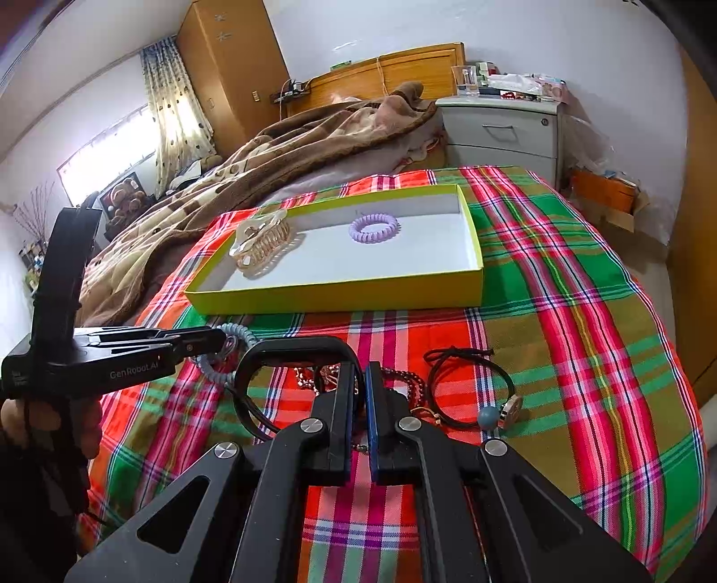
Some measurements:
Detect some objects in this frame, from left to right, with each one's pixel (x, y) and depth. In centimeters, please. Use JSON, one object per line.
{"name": "brown blanket", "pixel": [134, 266], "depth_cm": 60.3}
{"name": "beige hair claw clip", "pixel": [257, 239], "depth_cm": 29.3}
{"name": "purple coil hair tie", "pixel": [356, 232], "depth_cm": 28.3}
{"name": "clear drinking glass", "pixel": [465, 76], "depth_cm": 62.7}
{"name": "gray nightstand", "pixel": [480, 130], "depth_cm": 68.3}

